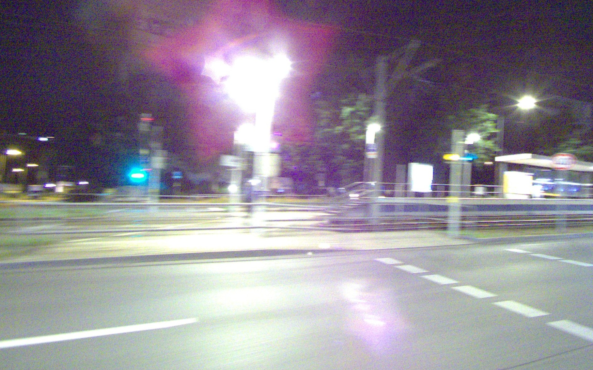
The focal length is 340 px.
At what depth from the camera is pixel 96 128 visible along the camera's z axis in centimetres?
3236

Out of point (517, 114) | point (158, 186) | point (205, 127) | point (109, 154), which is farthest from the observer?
point (517, 114)

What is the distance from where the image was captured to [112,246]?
22.3 feet

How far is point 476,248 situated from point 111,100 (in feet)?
115

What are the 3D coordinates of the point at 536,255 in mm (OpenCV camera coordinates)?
(5399, 1531, 7398)

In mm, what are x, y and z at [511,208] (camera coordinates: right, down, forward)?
(15251, 1589, 23387)

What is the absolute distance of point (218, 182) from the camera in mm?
43864

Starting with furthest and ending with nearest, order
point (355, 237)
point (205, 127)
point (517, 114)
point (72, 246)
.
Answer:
point (517, 114)
point (205, 127)
point (355, 237)
point (72, 246)

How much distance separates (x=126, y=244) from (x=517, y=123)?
3283 inches

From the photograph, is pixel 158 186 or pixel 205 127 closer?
pixel 205 127

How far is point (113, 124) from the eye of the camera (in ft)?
104

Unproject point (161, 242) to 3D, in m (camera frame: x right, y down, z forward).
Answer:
(-2.94, 1.22, 7.37)

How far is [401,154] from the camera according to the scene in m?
47.8

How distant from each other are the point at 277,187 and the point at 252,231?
30.6 metres

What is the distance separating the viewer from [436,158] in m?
38.2

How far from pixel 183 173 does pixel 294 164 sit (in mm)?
13544

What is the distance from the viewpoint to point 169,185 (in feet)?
130

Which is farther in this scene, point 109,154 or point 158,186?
point 158,186

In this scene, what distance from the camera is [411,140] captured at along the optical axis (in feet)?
147

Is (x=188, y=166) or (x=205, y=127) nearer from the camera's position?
(x=205, y=127)

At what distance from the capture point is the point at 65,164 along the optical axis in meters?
32.9

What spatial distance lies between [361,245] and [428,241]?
6.91 feet

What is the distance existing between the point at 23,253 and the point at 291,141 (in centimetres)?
3051
